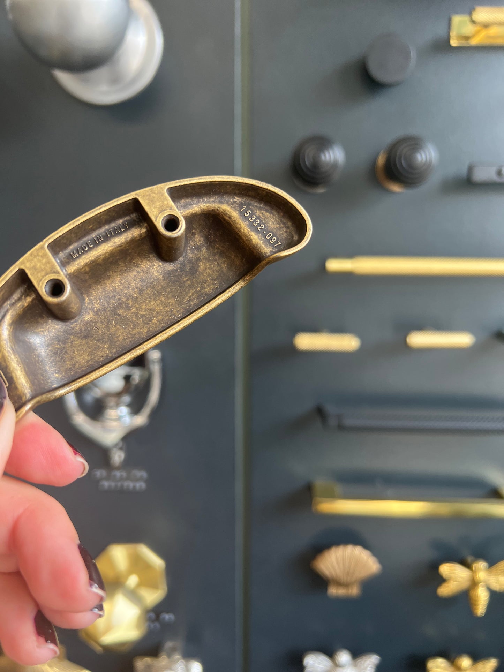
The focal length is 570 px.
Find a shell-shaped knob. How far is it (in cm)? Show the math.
Location: (345, 569)
Edge pixels: (311, 568), (381, 566)
Apparent size = sqrt((381 - 311)^2 + (568 - 566)^2) = 70 px
Physical size: about 5.1 cm
Distance = focal length * physical size / apparent size = 570 * 5.1 / 70 = 41.5 cm
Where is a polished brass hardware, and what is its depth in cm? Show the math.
Location: (126, 596)
Edge pixels: (109, 650), (142, 543)
Apparent size = sqrt((142 - 109)^2 + (650 - 543)^2) = 112 px
Physical size: about 8.5 cm
Distance = focal length * physical size / apparent size = 570 * 8.5 / 112 = 43.3 cm
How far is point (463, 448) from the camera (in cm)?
41.7
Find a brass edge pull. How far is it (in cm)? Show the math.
Location: (439, 339)
Edge pixels: (406, 339), (475, 339)
Apparent size = 475 - 406 = 69 px
Physical size: about 4.6 cm
Distance = focal length * physical size / apparent size = 570 * 4.6 / 69 = 38.0 cm
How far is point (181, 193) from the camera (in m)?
0.229
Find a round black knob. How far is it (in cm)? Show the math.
Location: (409, 161)
Edge pixels: (378, 176), (435, 150)
Apparent size = sqrt((435 - 378)^2 + (176 - 150)^2) = 63 px
Physical size: about 4.0 cm
Distance = focal length * physical size / apparent size = 570 * 4.0 / 63 = 36.2 cm
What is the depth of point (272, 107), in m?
0.380
